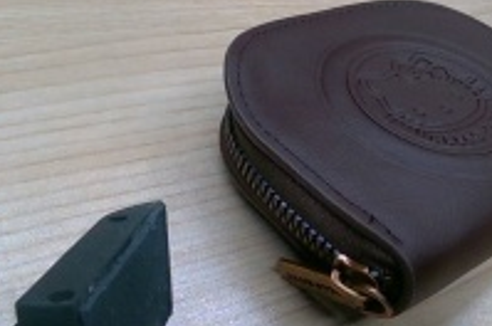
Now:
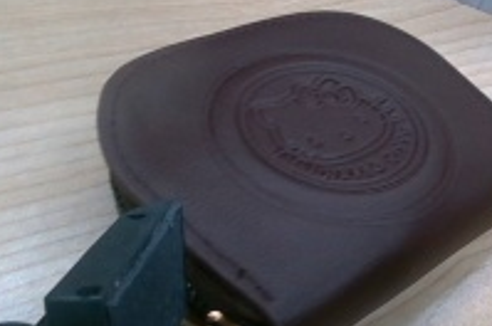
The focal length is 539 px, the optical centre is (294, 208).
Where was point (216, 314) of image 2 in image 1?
[343, 258]
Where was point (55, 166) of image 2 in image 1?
[160, 129]
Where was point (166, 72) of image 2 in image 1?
[278, 43]
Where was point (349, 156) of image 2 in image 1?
[450, 126]
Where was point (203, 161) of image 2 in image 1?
[322, 122]
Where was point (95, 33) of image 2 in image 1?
[184, 12]
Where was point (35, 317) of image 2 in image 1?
hidden
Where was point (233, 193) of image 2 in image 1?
[353, 151]
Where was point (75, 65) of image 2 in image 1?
[169, 40]
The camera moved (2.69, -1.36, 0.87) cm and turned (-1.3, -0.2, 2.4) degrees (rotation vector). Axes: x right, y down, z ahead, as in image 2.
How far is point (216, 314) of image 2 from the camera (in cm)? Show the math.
Same point in image 1: (343, 258)
Lens distortion: small
With the camera's turn undone = (343, 258) rotated by (1.3, 0.2, -2.4) degrees = (347, 244)
Disparity in x = 347 - 216 = 131 px
Pixels from centre = 347 - 294 = 53 px
Depth = (focal length * move right - pixels from centre * move ahead) / disparity = (539 * 2.69 - 53 * 0.87) / 131 = (1449.91 - 46.11) / 131 = 1403.8 / 131 = 10.7 cm
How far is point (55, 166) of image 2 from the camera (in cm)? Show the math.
Same point in image 1: (160, 129)
Lens distortion: small
With the camera's turn undone = (160, 129) rotated by (1.3, 0.2, -2.4) degrees = (158, 122)
Disparity in x = 158 - 55 = 103 px
Pixels from centre = 158 - 294 = -136 px
Depth = (focal length * move right - pixels from centre * move ahead) / disparity = (539 * 2.69 - (-136) * 0.87) / 103 = (1449.91 - (-118.32)) / 103 = 1568.23 / 103 = 15.2 cm
